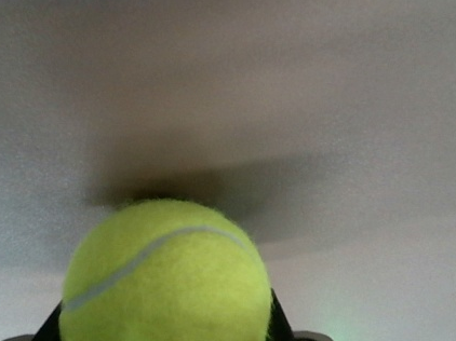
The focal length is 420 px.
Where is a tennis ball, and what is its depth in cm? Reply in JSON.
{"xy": [168, 296], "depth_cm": 10.1}
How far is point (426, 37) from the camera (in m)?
0.10
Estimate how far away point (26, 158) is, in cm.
12.0
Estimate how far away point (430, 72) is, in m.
0.11
